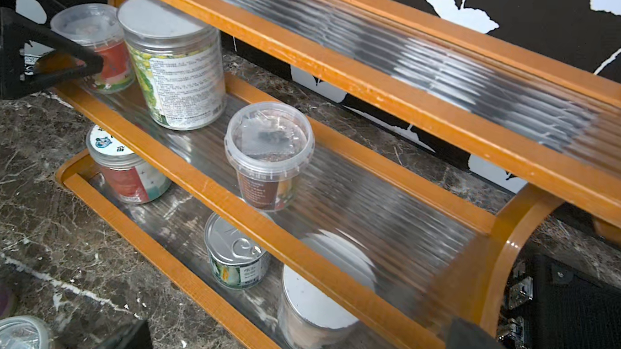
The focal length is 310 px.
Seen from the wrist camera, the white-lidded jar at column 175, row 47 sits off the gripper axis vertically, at 5.1 centimetres up.
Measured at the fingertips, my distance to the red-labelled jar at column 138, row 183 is 35.5 centimetres.
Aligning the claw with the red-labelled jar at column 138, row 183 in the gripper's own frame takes 20.0 centimetres left and 11.1 centimetres down.
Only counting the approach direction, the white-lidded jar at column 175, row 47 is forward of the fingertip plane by 20.1 centimetres.
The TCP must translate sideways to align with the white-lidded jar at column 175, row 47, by 10.0 centimetres left.
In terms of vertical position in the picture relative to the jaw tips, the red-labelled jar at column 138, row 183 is further up.
